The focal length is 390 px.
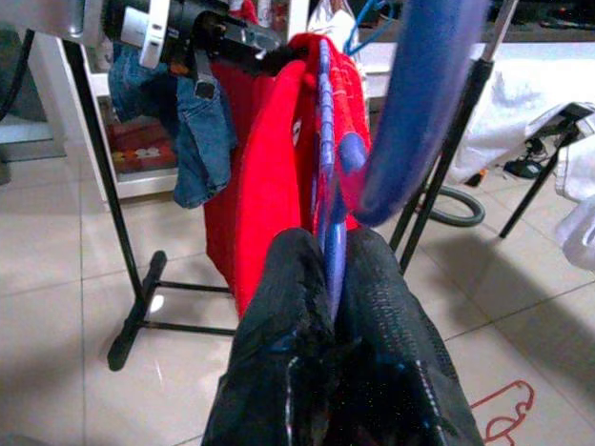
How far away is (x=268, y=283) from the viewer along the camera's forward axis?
0.069 meters

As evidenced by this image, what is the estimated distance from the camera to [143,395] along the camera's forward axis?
0.892m

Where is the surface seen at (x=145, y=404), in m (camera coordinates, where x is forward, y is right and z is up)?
(0.877, -0.344, -0.410)

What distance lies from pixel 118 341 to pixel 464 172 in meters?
0.897

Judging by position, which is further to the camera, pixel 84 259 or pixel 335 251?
pixel 84 259

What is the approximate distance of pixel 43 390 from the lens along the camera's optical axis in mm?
893

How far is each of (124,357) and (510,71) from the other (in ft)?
3.432

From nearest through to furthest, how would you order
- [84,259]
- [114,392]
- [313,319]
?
[313,319] → [114,392] → [84,259]

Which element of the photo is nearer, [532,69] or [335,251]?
[335,251]

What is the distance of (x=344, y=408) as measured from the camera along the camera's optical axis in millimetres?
63

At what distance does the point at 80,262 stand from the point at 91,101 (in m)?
0.689

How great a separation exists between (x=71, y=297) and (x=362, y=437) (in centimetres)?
124.1

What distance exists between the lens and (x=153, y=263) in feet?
3.823

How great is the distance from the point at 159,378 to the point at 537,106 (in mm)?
968

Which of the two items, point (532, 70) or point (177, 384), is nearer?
point (532, 70)

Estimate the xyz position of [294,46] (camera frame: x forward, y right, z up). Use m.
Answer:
(0.271, -0.003, 0.125)

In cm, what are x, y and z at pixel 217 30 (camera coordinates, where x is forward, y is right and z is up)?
(25.5, -5.3, 12.8)

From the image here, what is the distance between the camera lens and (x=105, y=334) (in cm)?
101.7

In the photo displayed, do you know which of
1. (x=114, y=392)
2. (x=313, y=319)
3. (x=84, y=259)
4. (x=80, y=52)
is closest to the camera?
(x=313, y=319)

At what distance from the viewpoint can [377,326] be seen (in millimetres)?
62

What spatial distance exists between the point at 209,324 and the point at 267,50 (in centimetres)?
91.2

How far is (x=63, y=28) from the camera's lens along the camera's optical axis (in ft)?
0.760

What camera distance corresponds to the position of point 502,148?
0.719 metres
